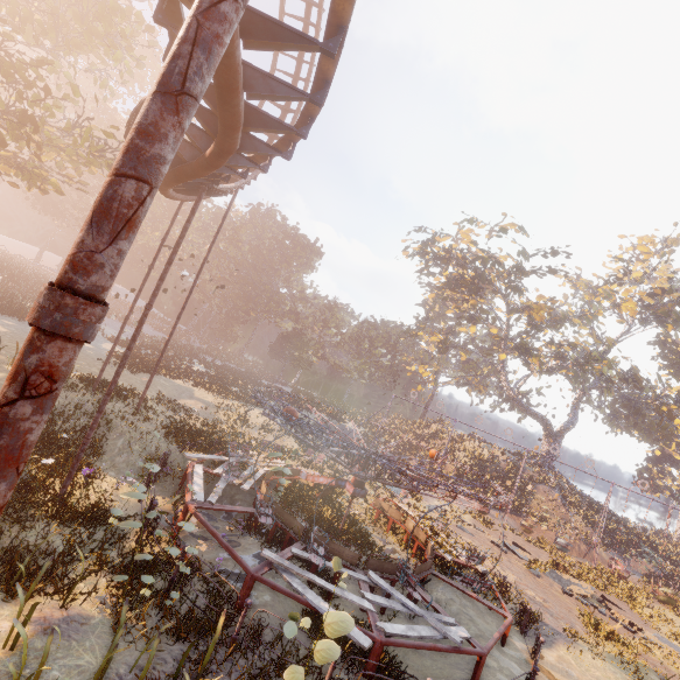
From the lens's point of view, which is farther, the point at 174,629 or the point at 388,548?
the point at 388,548

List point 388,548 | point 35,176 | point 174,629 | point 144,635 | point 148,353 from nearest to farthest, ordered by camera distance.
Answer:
1. point 144,635
2. point 174,629
3. point 388,548
4. point 35,176
5. point 148,353

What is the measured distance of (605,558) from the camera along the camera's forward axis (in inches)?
1223

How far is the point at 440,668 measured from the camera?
9.88m

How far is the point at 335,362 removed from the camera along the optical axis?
243 ft

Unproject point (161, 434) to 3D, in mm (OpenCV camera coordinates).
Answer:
(-7571, 3999, 16013)

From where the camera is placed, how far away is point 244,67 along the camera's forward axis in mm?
4853

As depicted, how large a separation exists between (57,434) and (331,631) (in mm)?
12601

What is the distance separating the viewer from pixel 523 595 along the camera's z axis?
1575 centimetres

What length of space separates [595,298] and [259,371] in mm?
46301

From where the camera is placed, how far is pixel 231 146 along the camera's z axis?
5938 millimetres

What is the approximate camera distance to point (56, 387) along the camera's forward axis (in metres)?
1.29

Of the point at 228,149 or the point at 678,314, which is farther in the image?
the point at 678,314

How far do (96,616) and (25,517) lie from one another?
331 cm

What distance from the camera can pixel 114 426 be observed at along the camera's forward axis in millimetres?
15145

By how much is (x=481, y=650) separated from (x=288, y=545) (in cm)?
567

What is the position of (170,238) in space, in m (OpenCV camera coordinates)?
(-30.02, -18.08, 66.35)

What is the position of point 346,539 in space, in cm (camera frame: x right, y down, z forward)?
(27, 741, 1402)

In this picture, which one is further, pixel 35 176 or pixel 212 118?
pixel 35 176

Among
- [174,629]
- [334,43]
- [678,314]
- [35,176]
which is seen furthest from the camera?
[678,314]

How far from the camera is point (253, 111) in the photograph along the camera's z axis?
19.0 ft

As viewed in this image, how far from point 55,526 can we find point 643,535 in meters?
52.1

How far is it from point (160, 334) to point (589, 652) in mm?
63756
